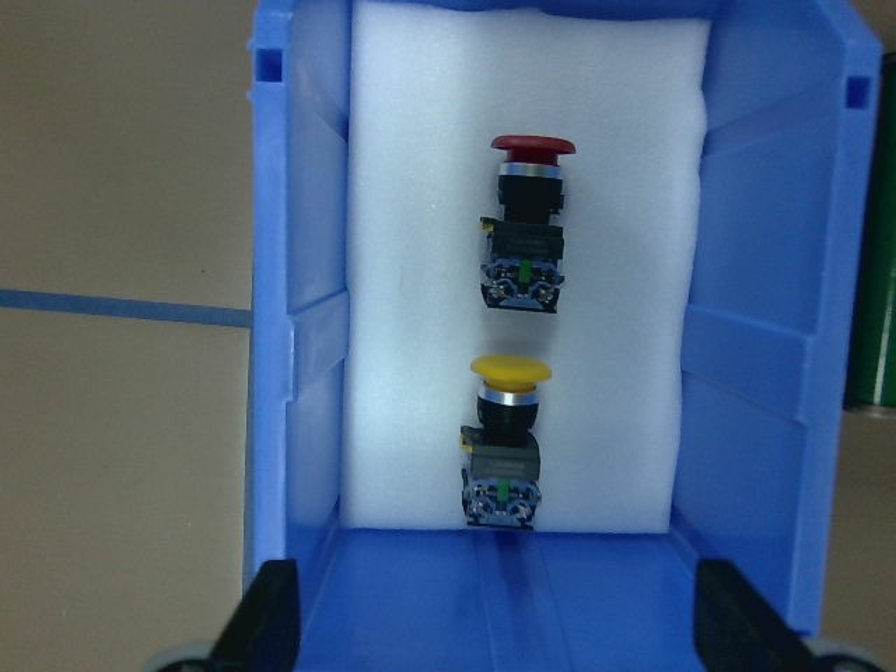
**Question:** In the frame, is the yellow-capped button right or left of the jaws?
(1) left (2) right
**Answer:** 2

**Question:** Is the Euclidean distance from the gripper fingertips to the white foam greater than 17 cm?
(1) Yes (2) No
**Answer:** 1

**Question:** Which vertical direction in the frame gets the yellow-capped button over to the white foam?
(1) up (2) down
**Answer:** 1

